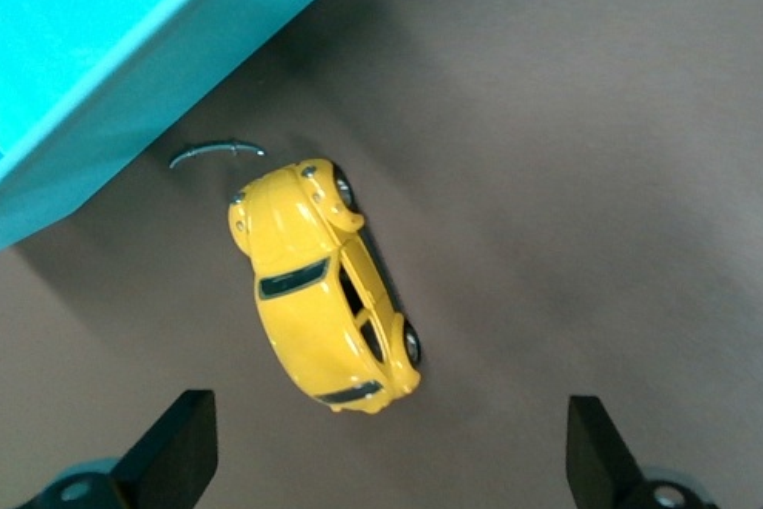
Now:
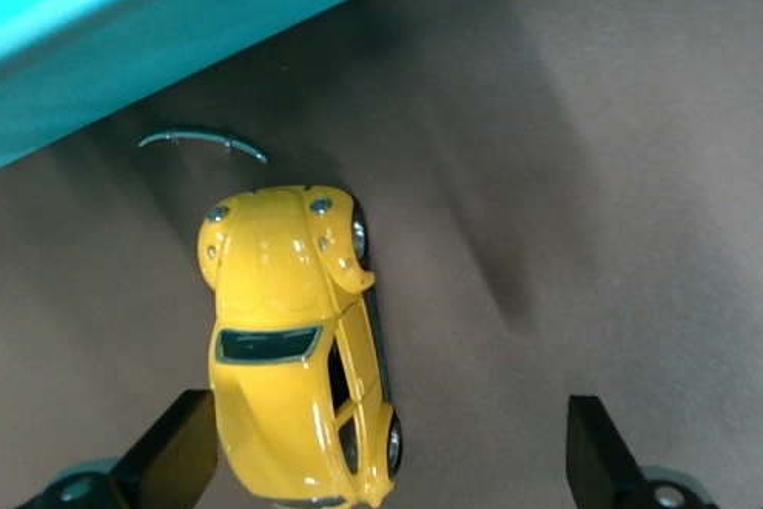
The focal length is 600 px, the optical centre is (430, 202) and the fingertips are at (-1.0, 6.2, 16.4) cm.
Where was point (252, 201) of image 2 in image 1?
[260, 183]
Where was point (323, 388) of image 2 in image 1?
[340, 298]
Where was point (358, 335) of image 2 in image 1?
[360, 261]
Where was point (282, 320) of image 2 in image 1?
[301, 259]
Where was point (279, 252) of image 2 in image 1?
[287, 212]
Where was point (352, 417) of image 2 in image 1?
[368, 319]
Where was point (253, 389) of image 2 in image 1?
[290, 312]
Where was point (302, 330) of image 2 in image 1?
[316, 263]
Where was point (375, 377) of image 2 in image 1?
[382, 292]
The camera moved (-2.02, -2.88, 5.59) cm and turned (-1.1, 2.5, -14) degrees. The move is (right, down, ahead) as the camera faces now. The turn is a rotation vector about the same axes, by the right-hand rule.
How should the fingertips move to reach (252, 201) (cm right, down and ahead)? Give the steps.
In image 1: (260, 183)
Lens distortion: small
With the camera's turn undone = (260, 183) rotated by (1.1, -2.5, 14) degrees = (243, 127)
Disparity in y = 127 - 201 = -74 px
Pixels from centre = 127 - 202 = -75 px
Depth = (focal length × move down - pixels from centre × move ahead) / disparity = (600 × (-2.88) - (-75) × 5.59) / (-74) = (-1728 - (-419.25)) / (-74) = -1308.75 / (-74) = 17.7 cm
Right of the camera = (x - centre x) × depth / focal length = (252 - 430) × 17.7 / 600 = -5.3 cm
Down from the camera = (y - centre y) × depth / focal length = (201 - 202) × 17.7 / 600 = 0.0 cm
From the fingertips = (right, down, depth) - fingertips = (-5.3, 0.0, 17.7) - (-1.0, 6.2, 16.4) = (-4.3, -6.2, 1.3) cm
Between the fingers? no
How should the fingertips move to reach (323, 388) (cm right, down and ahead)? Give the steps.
In image 1: (340, 298)
Lens distortion: small
With the camera's turn undone = (340, 298) rotated by (1.1, -2.5, 14) degrees = (294, 259)
Disparity in y = 259 - 388 = -129 px
Pixels from centre = 259 - 202 = 57 px
Depth = (focal length × move down - pixels from centre × move ahead) / disparity = (600 × (-2.88) - 57 × 5.59) / (-129) = (-1728 - 318.63) / (-129) = -2046.63 / (-129) = 15.9 cm
Right of the camera = (x - centre x) × depth / focal length = (323 - 430) × 15.9 / 600 = -2.8 cm
Down from the camera = (y - centre y) × depth / focal length = (388 - 202) × 15.9 / 600 = 4.9 cm
From the fingertips = (right, down, depth) - fingertips = (-2.8, 4.9, 15.9) - (-1.0, 6.2, 16.4) = (-1.8, -1.3, -0.5) cm
Between the fingers? maybe
